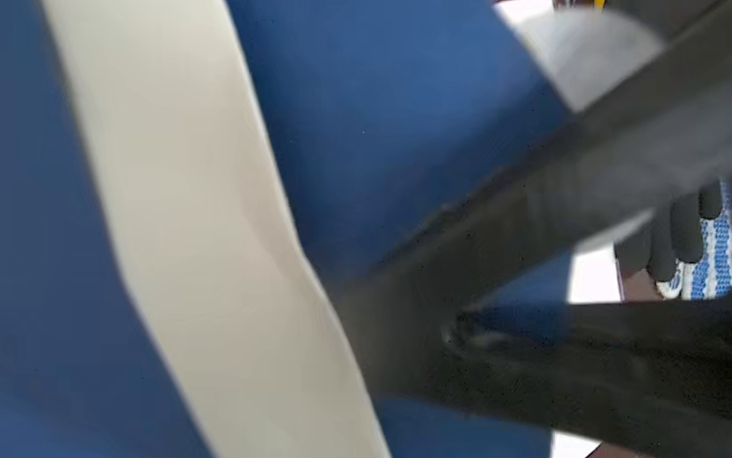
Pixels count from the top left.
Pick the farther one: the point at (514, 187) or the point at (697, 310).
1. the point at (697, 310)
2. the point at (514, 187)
1

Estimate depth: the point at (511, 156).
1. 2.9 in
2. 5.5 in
1

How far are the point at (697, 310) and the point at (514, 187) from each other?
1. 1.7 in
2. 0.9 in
1

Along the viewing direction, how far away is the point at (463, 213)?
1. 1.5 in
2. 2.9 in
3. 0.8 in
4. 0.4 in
2

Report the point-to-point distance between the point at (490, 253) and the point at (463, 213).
0.2 in

